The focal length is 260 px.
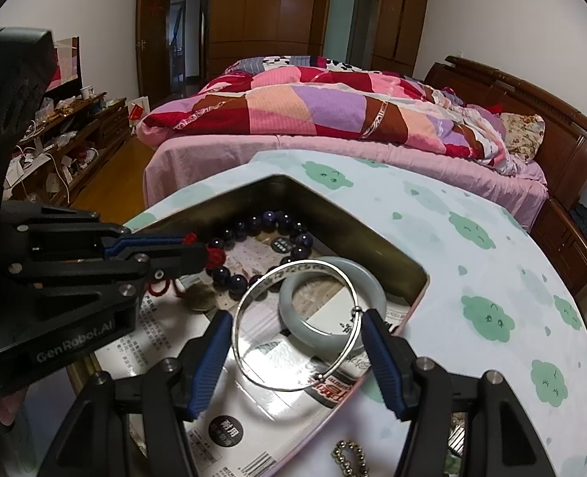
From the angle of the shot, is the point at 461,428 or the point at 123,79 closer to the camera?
the point at 461,428

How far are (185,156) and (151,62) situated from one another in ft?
9.90

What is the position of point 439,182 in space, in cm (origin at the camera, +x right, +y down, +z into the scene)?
(21.2, -8.3, 32.1)

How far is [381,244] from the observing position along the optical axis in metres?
0.17

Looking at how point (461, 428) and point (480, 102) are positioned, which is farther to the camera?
point (480, 102)

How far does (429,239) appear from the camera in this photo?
9.21 inches

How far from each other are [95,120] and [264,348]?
2.03 m

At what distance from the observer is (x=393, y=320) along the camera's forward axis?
0.515ft

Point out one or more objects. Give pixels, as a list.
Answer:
- pale jade bangle (331,298)
- thin silver bangle (298,325)

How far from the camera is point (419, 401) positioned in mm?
58

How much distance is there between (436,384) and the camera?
0.06 meters

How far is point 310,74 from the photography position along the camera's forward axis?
0.91 metres

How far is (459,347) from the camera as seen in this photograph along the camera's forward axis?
0.15 meters

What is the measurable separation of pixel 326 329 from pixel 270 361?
0.04 metres

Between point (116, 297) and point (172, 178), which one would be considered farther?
point (172, 178)

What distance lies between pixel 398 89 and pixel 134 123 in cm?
241.0

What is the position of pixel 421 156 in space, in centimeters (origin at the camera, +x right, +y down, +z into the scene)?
(46.5, -30.3, 80.9)

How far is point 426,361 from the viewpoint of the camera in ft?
0.23
